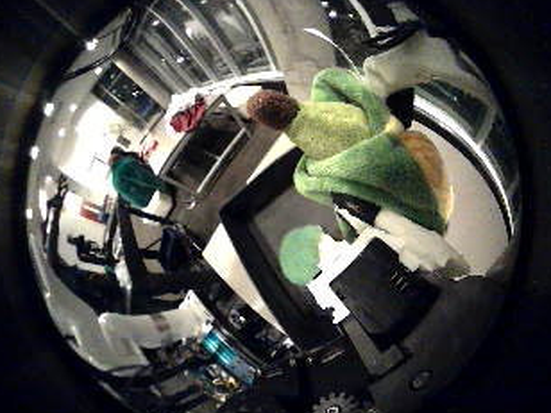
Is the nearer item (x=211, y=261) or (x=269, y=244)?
(x=269, y=244)

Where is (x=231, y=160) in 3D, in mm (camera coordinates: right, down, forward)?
(-543, -579, 1571)

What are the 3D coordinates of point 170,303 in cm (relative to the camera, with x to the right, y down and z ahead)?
(-83.4, 77.7, 73.4)

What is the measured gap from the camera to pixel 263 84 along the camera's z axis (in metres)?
1.59

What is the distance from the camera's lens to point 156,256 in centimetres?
99.2

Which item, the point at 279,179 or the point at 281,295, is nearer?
the point at 281,295

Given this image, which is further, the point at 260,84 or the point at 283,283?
the point at 260,84

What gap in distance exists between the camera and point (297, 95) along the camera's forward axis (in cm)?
124.2

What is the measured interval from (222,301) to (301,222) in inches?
37.91

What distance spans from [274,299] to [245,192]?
262mm

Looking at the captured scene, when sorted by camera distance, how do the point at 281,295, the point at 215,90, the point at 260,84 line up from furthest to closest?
the point at 215,90
the point at 260,84
the point at 281,295

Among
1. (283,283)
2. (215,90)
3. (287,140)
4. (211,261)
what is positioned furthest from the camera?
(215,90)

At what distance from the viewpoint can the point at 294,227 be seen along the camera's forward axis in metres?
0.38

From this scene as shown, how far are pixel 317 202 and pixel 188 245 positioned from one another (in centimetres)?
123.1

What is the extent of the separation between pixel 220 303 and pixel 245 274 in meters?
0.78

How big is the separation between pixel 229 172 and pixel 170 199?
39.73 inches

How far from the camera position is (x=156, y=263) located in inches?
59.69

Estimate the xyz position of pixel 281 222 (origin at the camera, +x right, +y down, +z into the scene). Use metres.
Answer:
(0.019, 0.048, 0.396)

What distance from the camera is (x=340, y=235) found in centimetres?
33.3

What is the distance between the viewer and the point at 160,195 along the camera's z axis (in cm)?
144.9

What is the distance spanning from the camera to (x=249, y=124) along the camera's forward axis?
1721mm

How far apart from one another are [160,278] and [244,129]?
158.9 cm

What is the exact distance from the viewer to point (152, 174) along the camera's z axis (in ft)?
4.45
